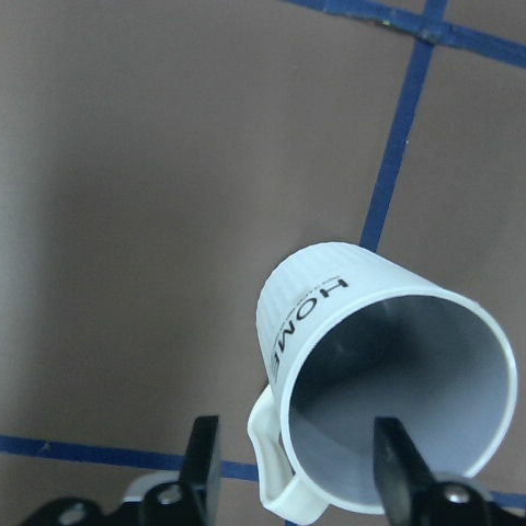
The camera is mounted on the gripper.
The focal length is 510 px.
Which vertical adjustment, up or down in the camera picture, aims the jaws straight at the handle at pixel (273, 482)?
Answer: down
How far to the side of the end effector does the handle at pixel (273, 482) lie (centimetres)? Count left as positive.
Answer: 0.5
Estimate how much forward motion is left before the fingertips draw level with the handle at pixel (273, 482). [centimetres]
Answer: 4.6
